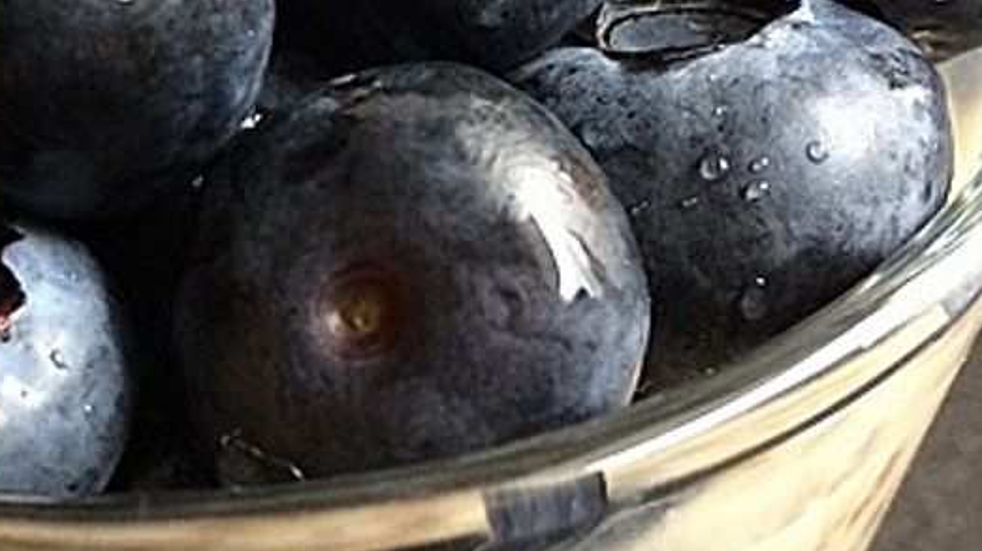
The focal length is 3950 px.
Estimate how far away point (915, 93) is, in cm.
15.0
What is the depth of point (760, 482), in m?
0.149
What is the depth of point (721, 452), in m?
0.144
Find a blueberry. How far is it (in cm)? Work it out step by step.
Pixel: (409, 279)
Edges: (179, 320), (631, 237)
Size in the image = √((631 - 179)² + (320 - 237)²) = 460 px
Actual size ≈ 1.6 cm
Distance from the camera = focal length · actual size / size in the image = 3950 · 1.6 / 460 = 13.7 cm
